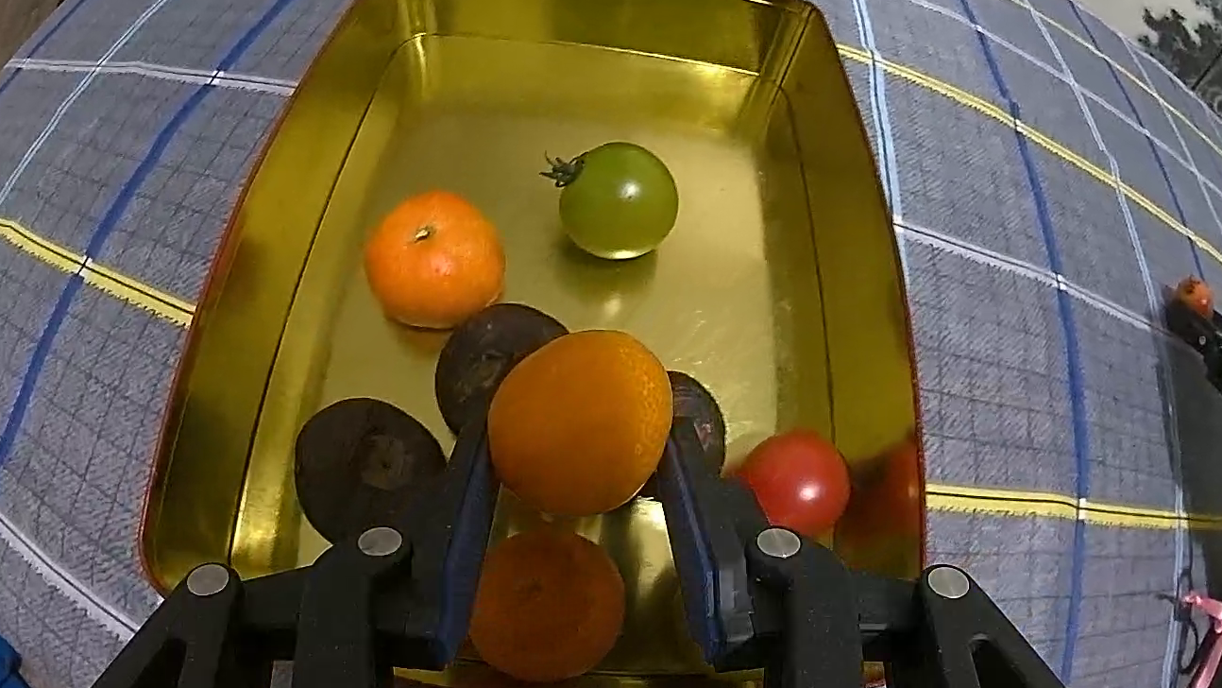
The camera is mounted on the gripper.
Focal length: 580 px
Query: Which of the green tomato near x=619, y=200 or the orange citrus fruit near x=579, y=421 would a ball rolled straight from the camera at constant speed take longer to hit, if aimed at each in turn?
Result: The green tomato.
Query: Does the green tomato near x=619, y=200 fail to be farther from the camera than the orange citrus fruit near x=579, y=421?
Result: No.
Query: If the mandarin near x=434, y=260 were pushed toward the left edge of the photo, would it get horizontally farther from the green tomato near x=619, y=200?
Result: Yes.
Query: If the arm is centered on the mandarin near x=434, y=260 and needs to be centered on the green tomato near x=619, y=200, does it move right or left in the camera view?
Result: Right.
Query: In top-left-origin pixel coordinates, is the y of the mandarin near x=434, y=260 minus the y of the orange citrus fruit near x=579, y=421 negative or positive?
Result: Negative.
